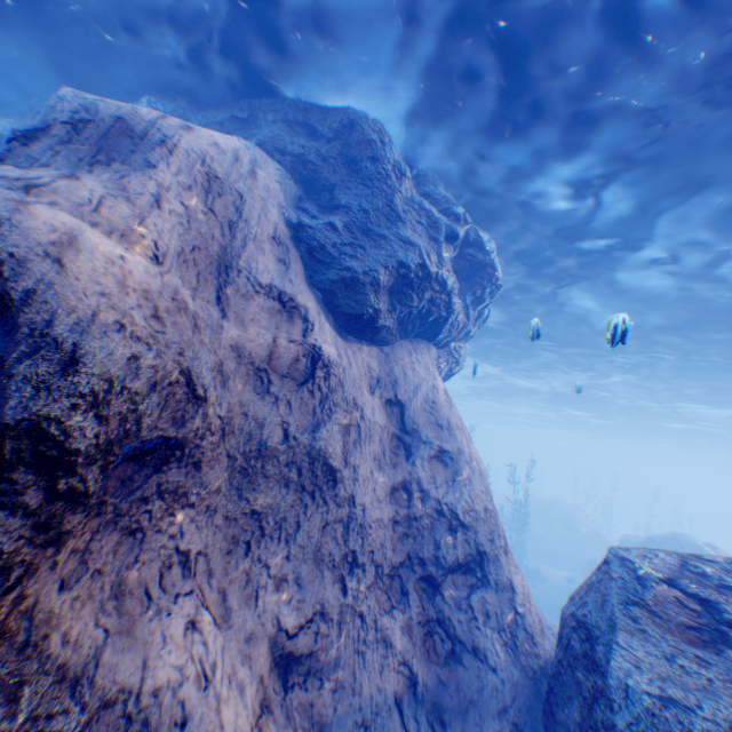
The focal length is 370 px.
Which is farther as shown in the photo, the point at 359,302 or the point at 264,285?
the point at 359,302

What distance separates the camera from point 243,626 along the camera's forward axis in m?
3.55

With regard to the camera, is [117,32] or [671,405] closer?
[117,32]

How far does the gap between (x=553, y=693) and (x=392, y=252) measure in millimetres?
7031

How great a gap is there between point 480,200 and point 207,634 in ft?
32.8

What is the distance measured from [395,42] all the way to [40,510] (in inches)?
306

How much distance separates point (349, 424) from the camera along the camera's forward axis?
5.57 metres

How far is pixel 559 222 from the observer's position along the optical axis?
957cm

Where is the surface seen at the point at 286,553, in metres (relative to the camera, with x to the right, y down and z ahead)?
(-0.94, 2.20, 4.31)

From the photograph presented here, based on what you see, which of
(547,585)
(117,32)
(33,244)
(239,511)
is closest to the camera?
(33,244)

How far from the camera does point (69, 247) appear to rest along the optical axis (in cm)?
244

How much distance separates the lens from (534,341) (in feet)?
60.5

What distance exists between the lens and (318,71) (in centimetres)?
686

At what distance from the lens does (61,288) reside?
2.27m

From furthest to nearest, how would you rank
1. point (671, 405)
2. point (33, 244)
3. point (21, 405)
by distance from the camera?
1. point (671, 405)
2. point (33, 244)
3. point (21, 405)

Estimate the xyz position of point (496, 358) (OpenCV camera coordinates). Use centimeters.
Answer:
(811, -46, 2267)

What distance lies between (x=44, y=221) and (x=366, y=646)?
5.43m

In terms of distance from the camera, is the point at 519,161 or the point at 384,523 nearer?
the point at 384,523

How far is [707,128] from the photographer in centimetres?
646

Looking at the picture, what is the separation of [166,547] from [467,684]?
462 cm

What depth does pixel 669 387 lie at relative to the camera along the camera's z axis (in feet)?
70.2

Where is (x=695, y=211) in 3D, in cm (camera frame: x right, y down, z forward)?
(749, -352, 831)

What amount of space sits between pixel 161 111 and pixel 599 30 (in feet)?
26.5
